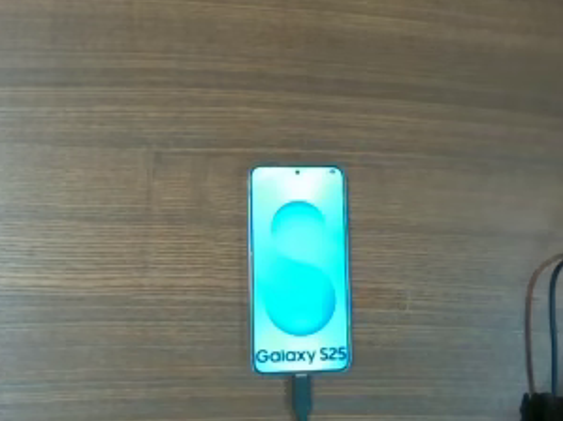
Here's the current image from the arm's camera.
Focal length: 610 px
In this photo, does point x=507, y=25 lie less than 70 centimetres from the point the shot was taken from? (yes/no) Yes.
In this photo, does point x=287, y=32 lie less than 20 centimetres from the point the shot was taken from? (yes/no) No.
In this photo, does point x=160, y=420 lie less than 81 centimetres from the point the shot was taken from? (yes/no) Yes.
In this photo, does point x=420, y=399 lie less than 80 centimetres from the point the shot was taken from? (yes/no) Yes.
